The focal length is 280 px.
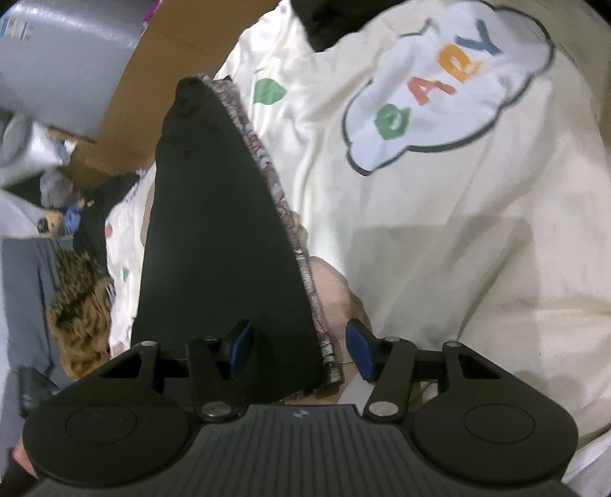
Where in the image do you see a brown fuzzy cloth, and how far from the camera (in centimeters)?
[80, 306], 60.3 centimeters

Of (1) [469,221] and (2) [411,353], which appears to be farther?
(1) [469,221]

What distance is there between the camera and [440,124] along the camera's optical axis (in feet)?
0.441

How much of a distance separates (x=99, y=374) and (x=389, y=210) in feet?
0.501

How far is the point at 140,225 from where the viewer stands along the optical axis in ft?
1.920

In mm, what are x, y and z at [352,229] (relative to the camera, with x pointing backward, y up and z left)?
(-169, 17, -31)

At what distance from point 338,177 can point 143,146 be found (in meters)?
0.888

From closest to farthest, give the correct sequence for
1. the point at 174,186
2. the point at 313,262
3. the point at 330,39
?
the point at 313,262
the point at 330,39
the point at 174,186

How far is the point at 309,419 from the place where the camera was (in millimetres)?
55

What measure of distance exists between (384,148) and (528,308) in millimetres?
126

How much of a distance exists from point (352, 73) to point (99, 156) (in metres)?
1.002

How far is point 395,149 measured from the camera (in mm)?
157

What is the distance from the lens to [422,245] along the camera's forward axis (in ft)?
0.433

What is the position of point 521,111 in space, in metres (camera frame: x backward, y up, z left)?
(-0.088, 0.069, -0.102)

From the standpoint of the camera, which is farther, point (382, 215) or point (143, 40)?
point (143, 40)

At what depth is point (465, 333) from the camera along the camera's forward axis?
11.3 cm

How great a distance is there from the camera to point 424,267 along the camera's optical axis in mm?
129

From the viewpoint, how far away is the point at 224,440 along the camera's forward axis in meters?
0.047
